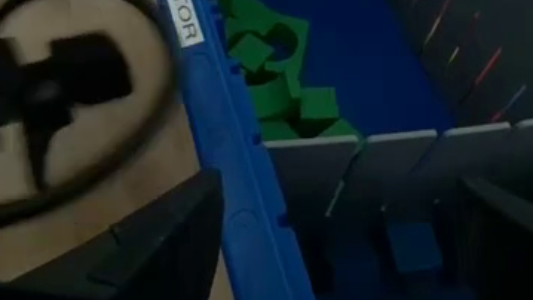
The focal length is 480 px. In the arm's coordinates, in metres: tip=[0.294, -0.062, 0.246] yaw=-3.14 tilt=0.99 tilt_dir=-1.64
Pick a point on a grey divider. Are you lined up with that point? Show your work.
Grey divider: pixel (312, 161)
Where the gripper would land, going straight down: (306, 269)
Error right in the image: about 0.006 m
Error up in the image: about 0.051 m
Image right, in the arm's axes = (cos(yaw), sin(yaw)) = (cos(-3.14), sin(-3.14)) = (-1.000, -0.002)
Image up, in the arm's axes = (-sin(yaw), cos(yaw)) = (0.002, -1.000)
Move = error right * image right + error up * image up = 0.006 * (-1.000, -0.002) + 0.051 * (0.002, -1.000) = (-0.006, -0.051) m
Target = tip + move = (0.294, -0.062) + (-0.006, -0.051) = (0.288, -0.113) m
Distance to move = sqrt((-0.006)^2 + (-0.051)^2) = 0.051 m
Lined up (within 0.02 m)? 0.051 >= 0.02, so no
